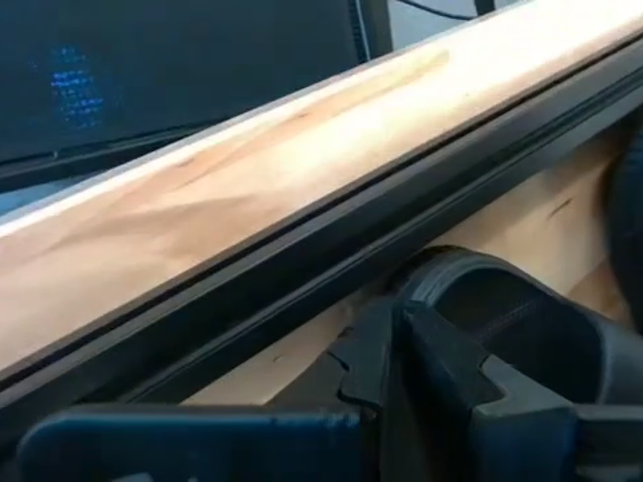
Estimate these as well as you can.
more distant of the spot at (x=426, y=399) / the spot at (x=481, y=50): The spot at (x=481, y=50)
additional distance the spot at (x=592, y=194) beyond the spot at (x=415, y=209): 0.050 m
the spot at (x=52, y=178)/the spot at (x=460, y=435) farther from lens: The spot at (x=52, y=178)
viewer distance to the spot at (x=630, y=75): 0.147 m
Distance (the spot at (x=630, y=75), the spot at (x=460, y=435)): 0.154 m
